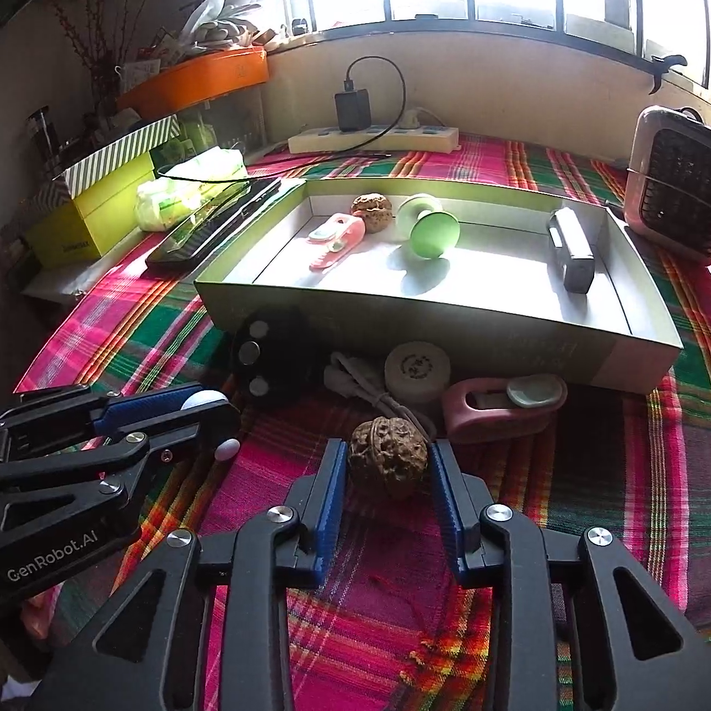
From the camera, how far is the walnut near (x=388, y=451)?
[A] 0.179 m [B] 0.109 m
B
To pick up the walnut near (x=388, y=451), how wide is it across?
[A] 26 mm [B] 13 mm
A
